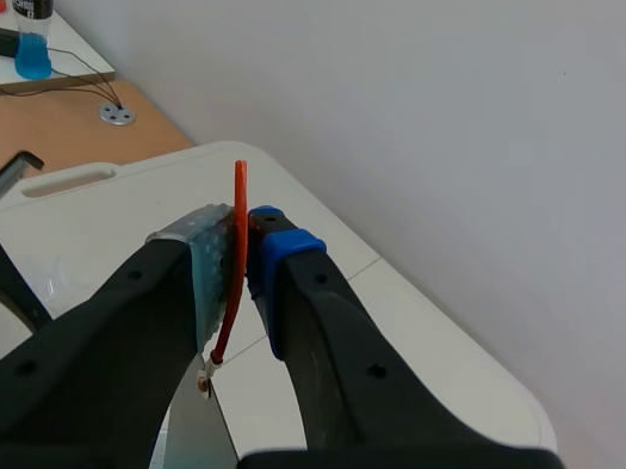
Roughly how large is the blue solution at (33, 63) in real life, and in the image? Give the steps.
Real size ≈ 9.3 cm
Edges: (33, 34), (33, 79)
Size in pixels = 79 − 34 = 45 px
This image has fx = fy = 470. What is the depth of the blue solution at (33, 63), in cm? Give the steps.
Distance from the camera = focal length × real size ÷ size in pixels = 470 × 9.3 ÷ 45 = 97.1 cm
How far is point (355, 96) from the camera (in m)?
0.707
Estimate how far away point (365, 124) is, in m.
0.713
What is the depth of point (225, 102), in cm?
89.9
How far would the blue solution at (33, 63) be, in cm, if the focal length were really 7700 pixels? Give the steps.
Distance from the camera = focal length × real size ÷ size in pixels = 7700 × 9.3 ÷ 45 = 1591.3 cm
